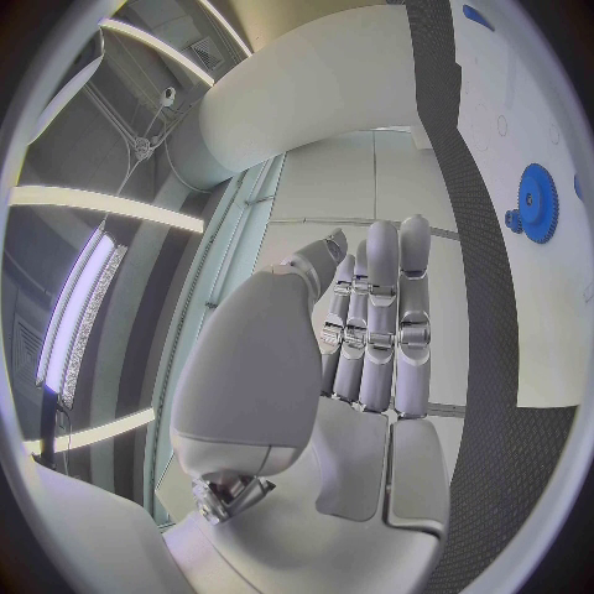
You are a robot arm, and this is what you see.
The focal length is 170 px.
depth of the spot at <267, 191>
Depth: 204.6 centimetres.
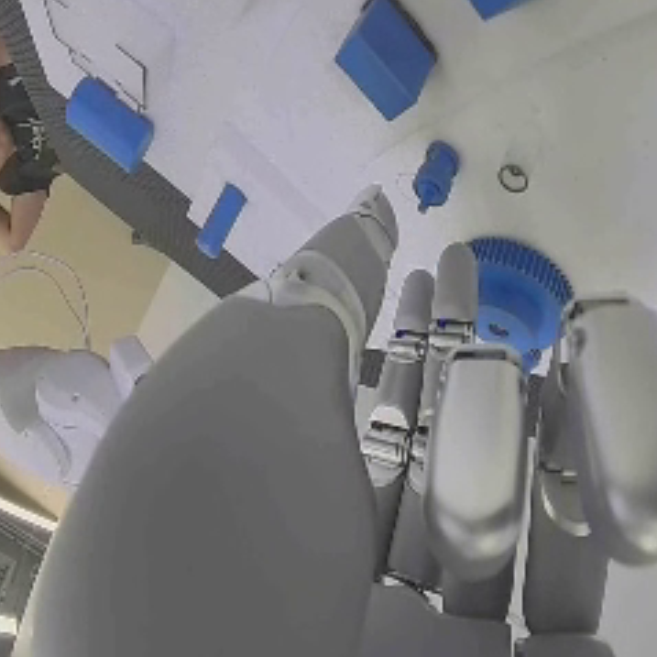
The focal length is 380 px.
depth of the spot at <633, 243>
Depth: 10.3 centimetres.
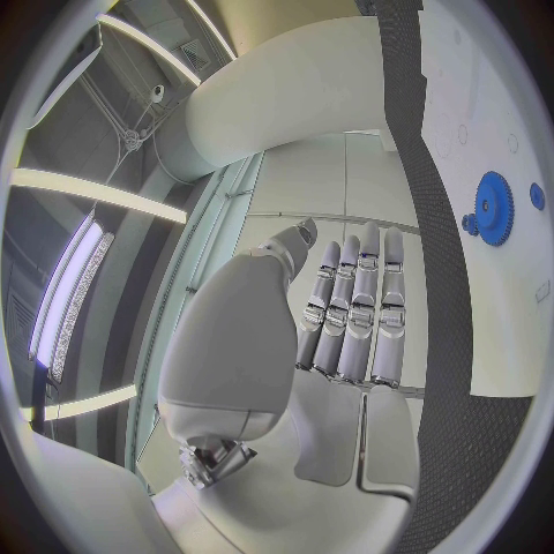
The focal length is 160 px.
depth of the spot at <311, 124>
Depth: 103.9 centimetres.
